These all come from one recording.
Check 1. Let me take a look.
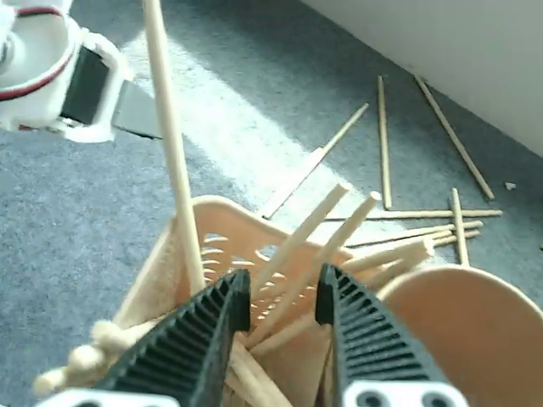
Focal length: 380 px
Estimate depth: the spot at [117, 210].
approximately 33.6 cm
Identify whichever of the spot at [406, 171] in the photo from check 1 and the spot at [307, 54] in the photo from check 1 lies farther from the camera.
the spot at [307, 54] in the photo from check 1
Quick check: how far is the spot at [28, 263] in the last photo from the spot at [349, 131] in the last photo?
approximately 31.0 cm
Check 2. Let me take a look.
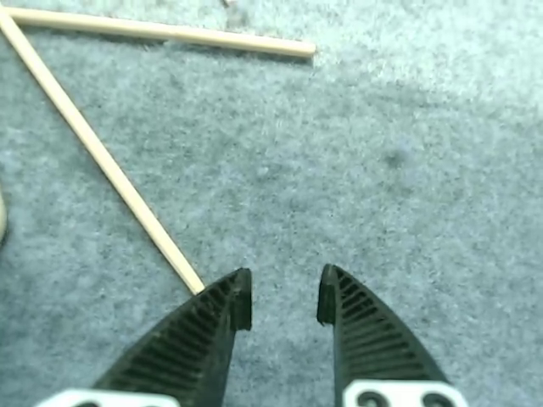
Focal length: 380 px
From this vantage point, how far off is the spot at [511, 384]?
approximately 15.6 cm
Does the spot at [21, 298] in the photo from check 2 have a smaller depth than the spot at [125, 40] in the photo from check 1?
yes
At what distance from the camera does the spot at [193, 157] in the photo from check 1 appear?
approximately 36.7 cm
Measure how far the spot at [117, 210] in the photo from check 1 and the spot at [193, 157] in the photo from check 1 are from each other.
approximately 8.4 cm
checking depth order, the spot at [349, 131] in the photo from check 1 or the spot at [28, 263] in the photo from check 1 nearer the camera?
the spot at [28, 263] in the photo from check 1
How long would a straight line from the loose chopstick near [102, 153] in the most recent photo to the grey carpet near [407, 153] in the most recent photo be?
approximately 12.8 cm
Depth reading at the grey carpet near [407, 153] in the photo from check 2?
approximately 17.0 cm
